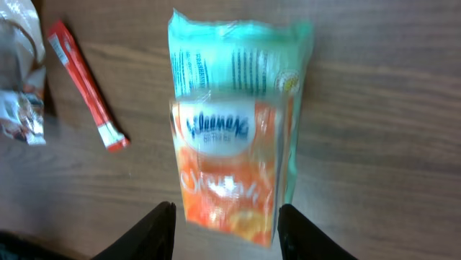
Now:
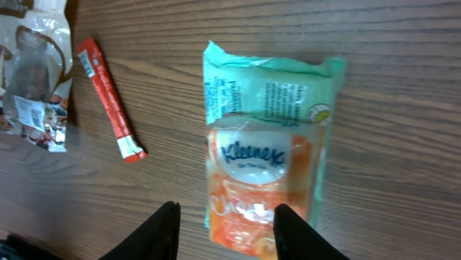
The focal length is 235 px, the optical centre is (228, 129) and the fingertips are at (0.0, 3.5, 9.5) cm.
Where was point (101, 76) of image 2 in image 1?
[75, 62]
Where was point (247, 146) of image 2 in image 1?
[211, 119]
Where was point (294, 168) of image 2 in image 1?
[258, 137]
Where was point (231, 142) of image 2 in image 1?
[195, 115]
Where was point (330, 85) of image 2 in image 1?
[297, 50]
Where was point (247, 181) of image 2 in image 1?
[214, 154]
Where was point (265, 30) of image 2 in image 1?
[240, 5]
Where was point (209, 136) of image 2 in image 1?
[173, 110]
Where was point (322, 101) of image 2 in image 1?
[289, 68]
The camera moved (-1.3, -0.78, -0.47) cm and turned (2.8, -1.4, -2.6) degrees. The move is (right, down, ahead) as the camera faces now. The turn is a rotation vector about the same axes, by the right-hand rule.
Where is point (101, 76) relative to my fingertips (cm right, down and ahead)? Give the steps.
Same point in image 1: (75, 62)
Lens distortion: small, but there's too little parallax to triangulate reliably
Depth: about 27.7 cm
Right of the camera = (x - centre x) * depth / focal length = (101 - 228) * 27.7 / 235 = -15.0 cm
Down from the camera = (y - centre y) * depth / focal length = (76 - 129) * 27.7 / 235 = -6.2 cm
From the fingertips = (right, down, depth) - fingertips = (-15.0, -6.2, 27.7) - (0.0, 3.5, 9.5) = (-15.0, -9.7, 18.2) cm
Is that point where the fingertips would close? no
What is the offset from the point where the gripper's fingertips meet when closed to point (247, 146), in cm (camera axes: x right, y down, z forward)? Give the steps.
Same point in image 1: (211, 119)
Lens distortion: small
With the camera's turn undone = (211, 119) rotated by (-2.8, 1.4, 2.6) degrees = (217, 130)
Shift in x = 217 - 247 = -30 px
Pixels from centre = 217 - 228 = -11 px
Depth = (focal length * move right - pixels from centre * move ahead) / shift = (235 * (-1.3) - (-11) * (-0.47)) / (-30) = (-305.5 - 5.17) / (-30) = -310.67 / (-30) = 10.4 cm
Right of the camera = (x - centre x) * depth / focal length = (247 - 228) * 10.4 / 235 = 0.8 cm
Down from the camera = (y - centre y) * depth / focal length = (146 - 129) * 10.4 / 235 = 0.8 cm
From the fingertips = (right, down, depth) - fingertips = (0.8, 0.8, 10.4) - (0.0, 3.5, 9.5) = (0.8, -2.7, 0.9) cm
Is that point where the fingertips would close? no
